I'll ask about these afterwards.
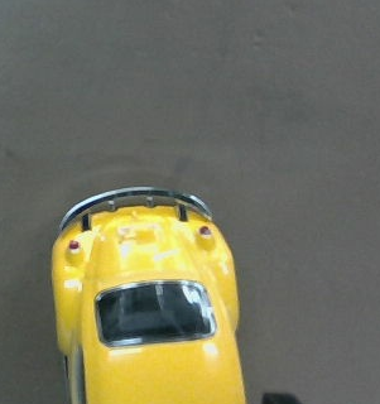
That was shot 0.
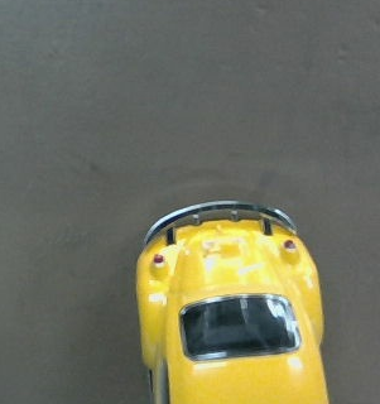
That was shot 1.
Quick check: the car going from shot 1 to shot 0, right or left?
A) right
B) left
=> B)
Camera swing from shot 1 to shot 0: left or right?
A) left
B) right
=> B)
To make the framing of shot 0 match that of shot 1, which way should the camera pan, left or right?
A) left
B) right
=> A)
